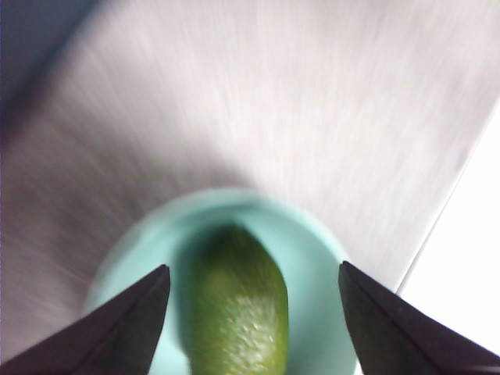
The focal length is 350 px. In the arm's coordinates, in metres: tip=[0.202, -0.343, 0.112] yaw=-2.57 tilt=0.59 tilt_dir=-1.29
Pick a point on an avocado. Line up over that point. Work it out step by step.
Avocado: at (238, 313)
Spot straight below the gripper: (241, 270)
Gap right in the picture ≈ -0.001 m
Gap up in the picture ≈ -0.018 m
Picture right, in the arm's axes = (cos(yaw), sin(yaw)) = (cos(-2.57), sin(-2.57)) = (-0.841, -0.541)
Picture up, in the arm's axes = (-sin(yaw), cos(yaw)) = (0.541, -0.841)
Move = gap right × picture right + gap up × picture up = -0.001 × (-0.841, -0.541) + (-0.018) × (0.541, -0.841) = (-0.009, 0.016) m
Goal = tip + move = (0.202, -0.343) + (-0.009, 0.016) = (0.193, -0.327) m
Distance to move = √((-0.009)² + 0.016²) = 0.018 m
Lined up before moving (within 0.02 m)? 0.018 < 0.02, so yes
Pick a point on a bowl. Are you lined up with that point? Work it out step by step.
Bowl: at (312, 258)
Spot straight below the gripper: (241, 270)
Gap right in the picture ≈ 0.039 m
Gap up in the picture ≈ 0.005 m
Picture right, in the arm's axes = (cos(yaw), sin(yaw)) = (cos(-2.57), sin(-2.57)) = (-0.841, -0.541)
Picture up, in the arm's axes = (-sin(yaw), cos(yaw)) = (0.541, -0.841)
Move = gap right × picture right + gap up × picture up = 0.039 × (-0.841, -0.541) + 0.005 × (0.541, -0.841) = (-0.030, -0.025) m
Goal = tip + move = (0.202, -0.343) + (-0.030, -0.025) = (0.172, -0.368) m
Distance to move = √((-0.030)² + (-0.025)²) = 0.039 m
Lined up (within 0.02 m)? 0.039 ≥ 0.02, so no
